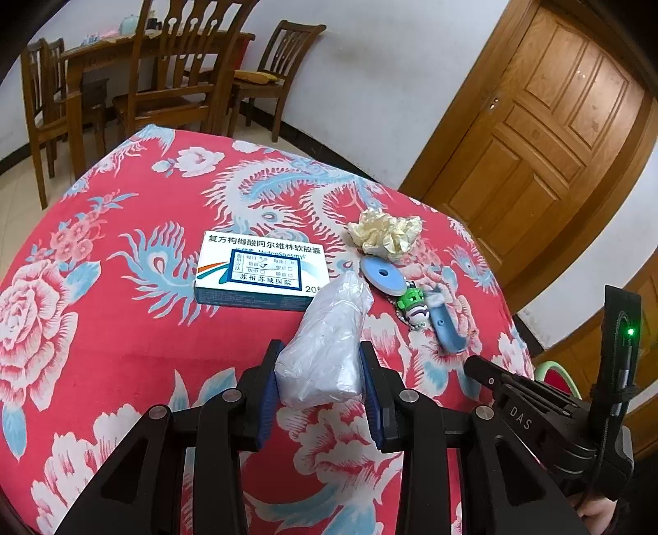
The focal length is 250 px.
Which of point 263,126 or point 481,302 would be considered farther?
point 263,126

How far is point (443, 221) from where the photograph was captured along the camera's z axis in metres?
0.367

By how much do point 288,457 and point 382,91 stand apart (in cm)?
153.2

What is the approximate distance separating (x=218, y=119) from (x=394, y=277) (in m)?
1.260

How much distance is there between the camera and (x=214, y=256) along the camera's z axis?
153 millimetres

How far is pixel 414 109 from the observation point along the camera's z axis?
1036 mm

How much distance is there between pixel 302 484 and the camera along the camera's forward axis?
0.344ft

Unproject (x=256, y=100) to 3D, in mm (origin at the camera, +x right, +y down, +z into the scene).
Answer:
(-523, -1415, 1570)

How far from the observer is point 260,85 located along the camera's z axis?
112.1 cm

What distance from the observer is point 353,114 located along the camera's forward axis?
126.0cm

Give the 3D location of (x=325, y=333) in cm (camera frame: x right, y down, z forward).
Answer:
(0.1, 2.3, 11.1)

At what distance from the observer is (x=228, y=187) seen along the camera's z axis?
229 millimetres

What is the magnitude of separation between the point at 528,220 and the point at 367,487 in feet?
5.127

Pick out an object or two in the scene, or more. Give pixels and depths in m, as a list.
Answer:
- bunched-up plastic bag (325, 346): 0.107 m
- medicine box (259, 270): 0.159 m

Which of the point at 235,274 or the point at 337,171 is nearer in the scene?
the point at 235,274

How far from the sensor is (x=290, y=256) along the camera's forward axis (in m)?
0.176

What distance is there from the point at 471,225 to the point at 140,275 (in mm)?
1627

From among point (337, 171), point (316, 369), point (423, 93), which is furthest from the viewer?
point (423, 93)
